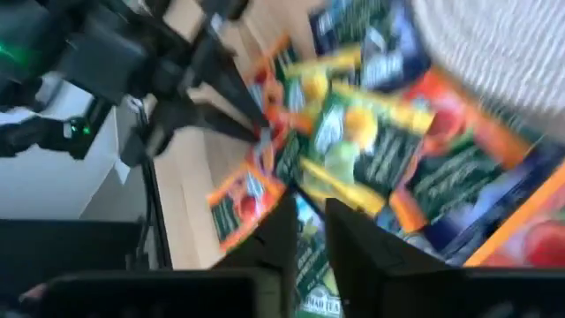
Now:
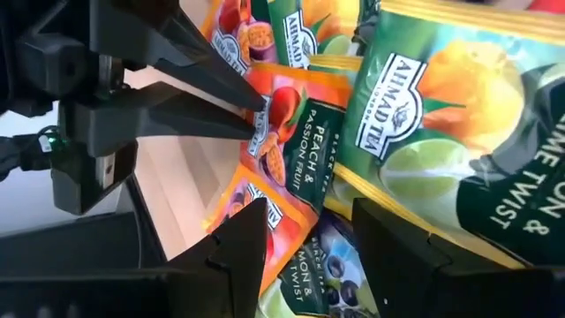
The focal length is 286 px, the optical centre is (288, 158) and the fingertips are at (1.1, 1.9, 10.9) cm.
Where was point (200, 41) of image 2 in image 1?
[242, 84]
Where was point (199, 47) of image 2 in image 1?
[242, 87]
